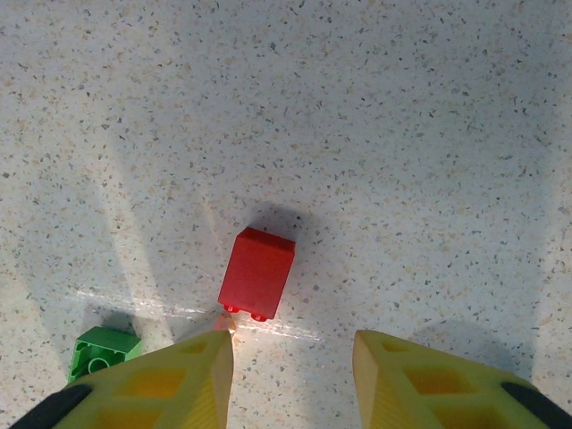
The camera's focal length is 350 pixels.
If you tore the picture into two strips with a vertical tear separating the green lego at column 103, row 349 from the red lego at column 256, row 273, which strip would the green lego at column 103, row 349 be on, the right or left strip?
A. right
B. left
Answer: B
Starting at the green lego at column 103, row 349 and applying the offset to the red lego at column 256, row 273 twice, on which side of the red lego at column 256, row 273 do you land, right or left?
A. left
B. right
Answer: B
